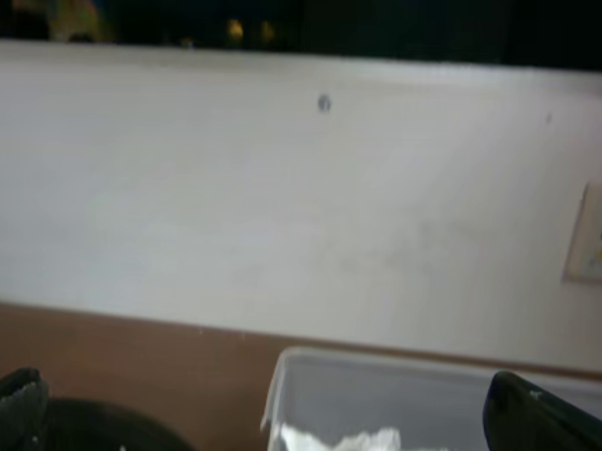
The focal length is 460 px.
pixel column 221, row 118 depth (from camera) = 60 centimeters
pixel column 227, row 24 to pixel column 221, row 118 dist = 12 centimeters
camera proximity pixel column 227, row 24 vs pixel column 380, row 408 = pixel column 380, row 408
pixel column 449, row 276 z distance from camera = 64 centimeters
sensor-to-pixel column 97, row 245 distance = 65 centimeters
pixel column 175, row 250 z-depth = 65 centimeters
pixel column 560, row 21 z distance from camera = 57 centimeters
